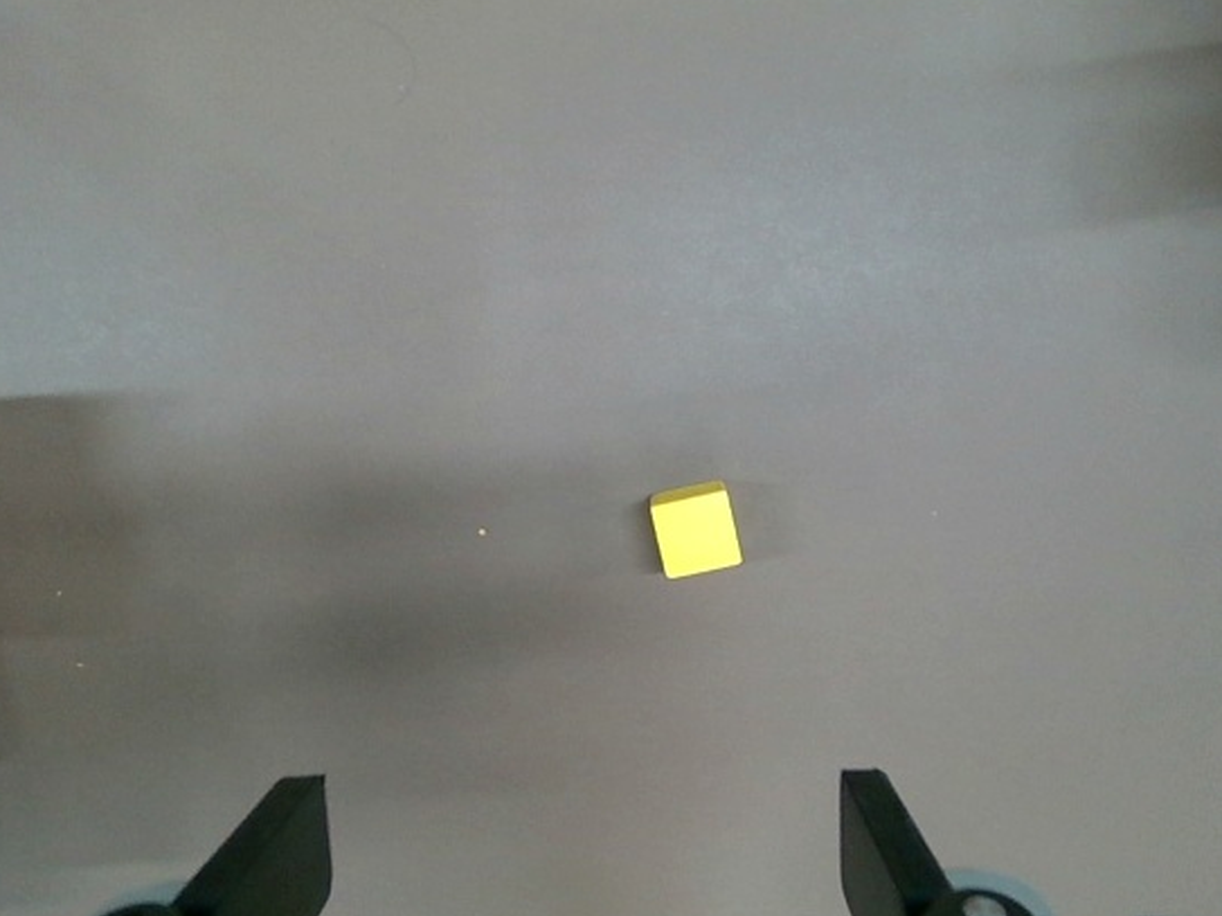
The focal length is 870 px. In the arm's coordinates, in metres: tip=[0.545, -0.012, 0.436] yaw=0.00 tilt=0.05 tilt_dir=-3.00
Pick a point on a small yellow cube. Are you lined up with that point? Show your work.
Small yellow cube: at (694, 523)
Where the gripper would land: (654, 480)
Offset right in the image ≈ 0.026 m
Offset up in the image ≈ -0.021 m
Image right, in the arm's axes = (cos(yaw), sin(yaw)) = (cos(0.00), sin(0.00)) = (1.000, 0.000)
Image up, in the arm's axes = (-sin(yaw), cos(yaw)) = (0.000, 1.000)
Move = offset right · image right + offset up · image up = 0.026 · (1.000, 0.000) + (-0.021) · (0.000, 1.000) = (0.026, -0.021) m
Target = tip + move = (0.545, -0.012) + (0.026, -0.021) = (0.571, -0.033) m
Distance to move = √(0.026² + (-0.021)²) = 0.033 m
Lined up (within 0.02 m)? 0.033 ≥ 0.02, so no
